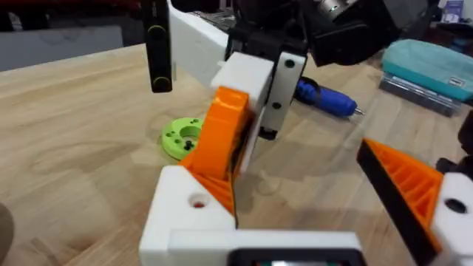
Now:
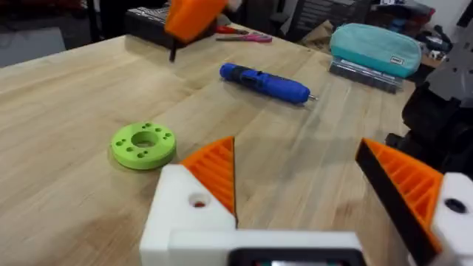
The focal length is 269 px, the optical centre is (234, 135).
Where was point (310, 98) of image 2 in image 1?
[356, 112]
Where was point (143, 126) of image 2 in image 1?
[191, 121]
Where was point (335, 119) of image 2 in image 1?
[382, 136]
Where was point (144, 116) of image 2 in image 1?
[192, 112]
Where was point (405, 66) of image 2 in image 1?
[465, 88]
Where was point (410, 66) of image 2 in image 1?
[471, 90]
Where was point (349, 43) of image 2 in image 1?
[403, 60]
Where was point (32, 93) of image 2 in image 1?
[97, 82]
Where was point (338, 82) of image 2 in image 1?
[388, 99]
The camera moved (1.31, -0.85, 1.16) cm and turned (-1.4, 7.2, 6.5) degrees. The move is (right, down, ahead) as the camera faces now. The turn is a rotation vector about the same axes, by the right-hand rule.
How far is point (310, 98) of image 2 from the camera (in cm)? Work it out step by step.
Same point in image 1: (356, 112)
Lens distortion: small
Corrected for the turn = (356, 112) rotated by (1.4, -7.2, -6.5) degrees = (314, 95)
Parallax in x = 314 - 310 = 4 px, too small to triangulate
Depth by eye ≈ 62.1 cm
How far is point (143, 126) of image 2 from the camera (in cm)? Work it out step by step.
Same point in image 1: (191, 121)
Lens distortion: small
Corrected for the turn = (191, 121) rotated by (1.4, -7.2, -6.5) degrees = (154, 121)
Parallax in x = 154 - 143 = 11 px
Pixels from centre = 154 - 234 = -80 px
Depth = (focal length · move right - pixels from centre · move ahead) / parallax = (269 · 1.31 - (-80) · 1.16) / 11 = (352.39 - (-92.8)) / 11 = 445.19 / 11 = 40.5 cm
